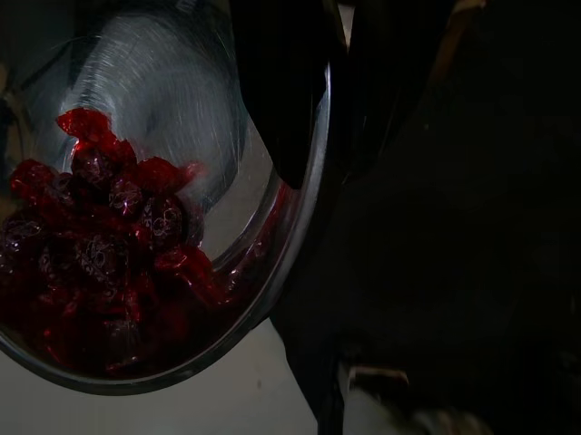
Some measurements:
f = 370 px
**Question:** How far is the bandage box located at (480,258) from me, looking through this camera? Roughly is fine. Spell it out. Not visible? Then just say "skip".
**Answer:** skip

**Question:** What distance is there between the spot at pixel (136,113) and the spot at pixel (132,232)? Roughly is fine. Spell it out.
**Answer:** Two inches.

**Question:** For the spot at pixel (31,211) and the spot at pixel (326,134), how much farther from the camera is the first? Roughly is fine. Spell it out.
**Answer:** Three inches.

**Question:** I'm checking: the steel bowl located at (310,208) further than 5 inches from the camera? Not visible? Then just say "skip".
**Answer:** No.

